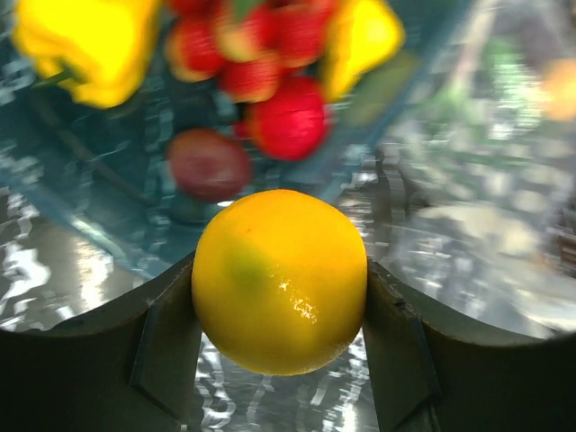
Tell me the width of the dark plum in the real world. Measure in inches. 2.6 in.
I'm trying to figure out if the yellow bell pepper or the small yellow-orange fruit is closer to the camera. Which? The small yellow-orange fruit.
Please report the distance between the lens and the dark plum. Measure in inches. 10.4 in.
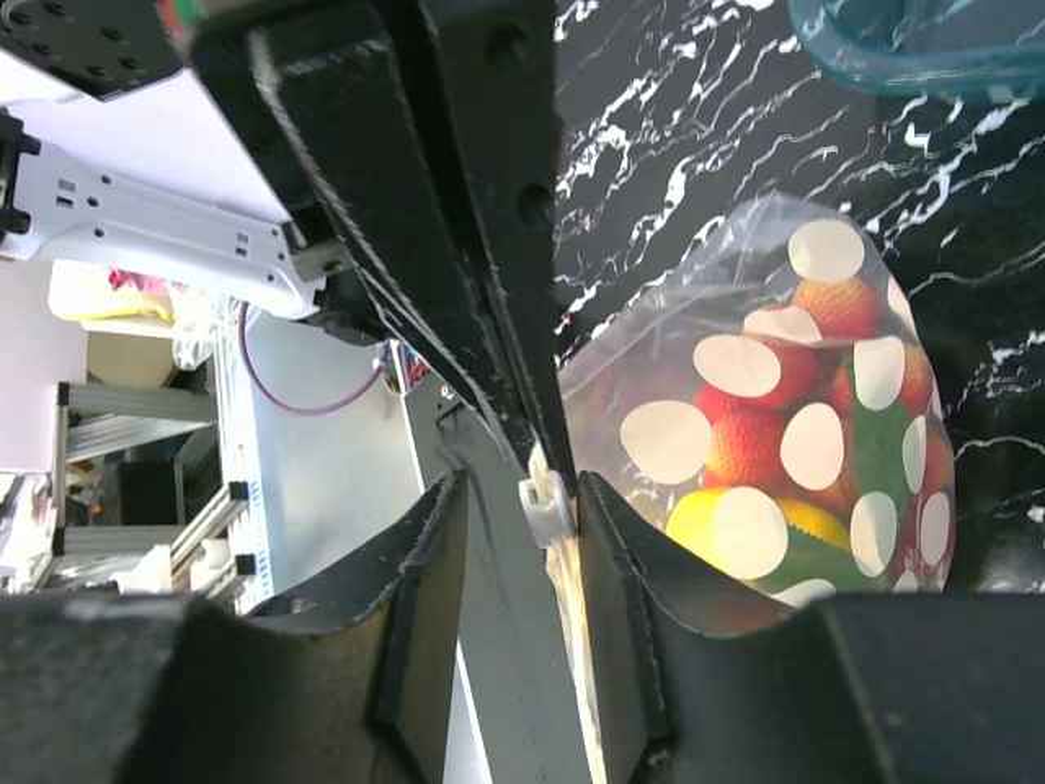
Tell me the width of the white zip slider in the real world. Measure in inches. 0.4 in.
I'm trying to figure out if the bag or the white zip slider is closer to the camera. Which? The white zip slider.
